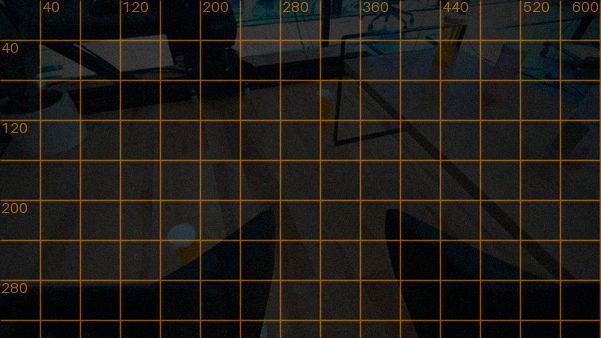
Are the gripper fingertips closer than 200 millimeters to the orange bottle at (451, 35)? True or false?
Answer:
false
